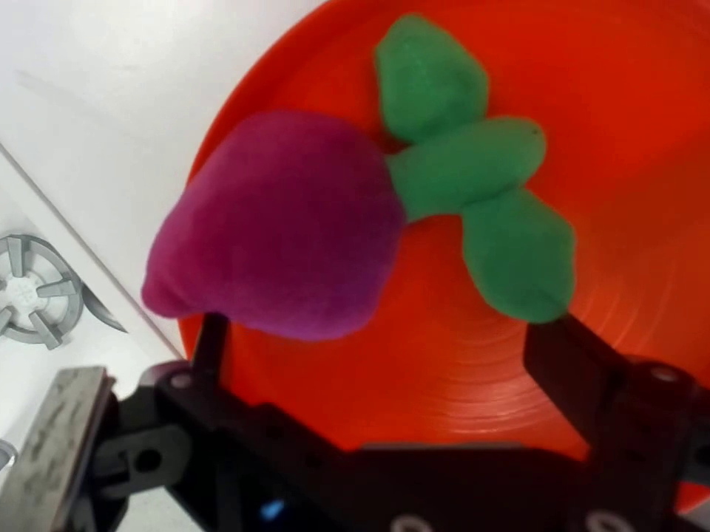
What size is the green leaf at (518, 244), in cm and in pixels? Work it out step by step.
Physical size ≈ 3.6 cm
Edges: (502, 194), (544, 321)
Size in pixels = √((544 − 502)² + (321 − 194)²) = 134 px
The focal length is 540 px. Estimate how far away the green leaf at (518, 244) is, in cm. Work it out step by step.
Distance from the camera = focal length × physical size / size in pixels = 540 × 3.6 / 134 = 14.5 cm
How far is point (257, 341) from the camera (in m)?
0.183
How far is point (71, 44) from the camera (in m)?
0.170
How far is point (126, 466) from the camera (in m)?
0.113
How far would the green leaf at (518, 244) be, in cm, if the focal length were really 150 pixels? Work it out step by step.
Distance from the camera = focal length × physical size / size in pixels = 150 × 3.6 / 134 = 4.0 cm
